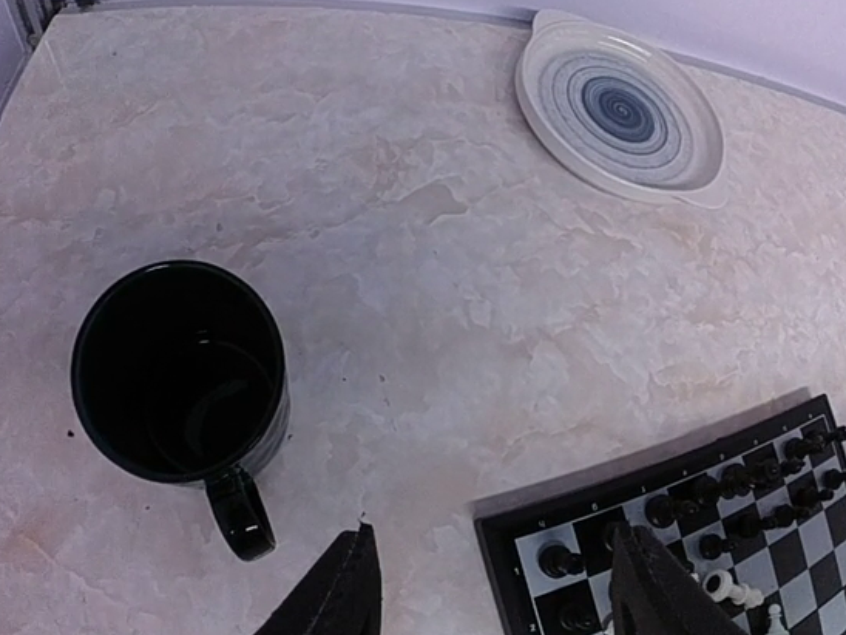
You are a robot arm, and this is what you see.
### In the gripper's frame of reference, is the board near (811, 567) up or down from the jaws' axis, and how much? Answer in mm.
Down: 211 millimeters.

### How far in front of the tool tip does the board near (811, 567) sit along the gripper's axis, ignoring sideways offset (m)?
0.112 meters.

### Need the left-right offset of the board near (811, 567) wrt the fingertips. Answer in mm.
Right: 216 millimeters.

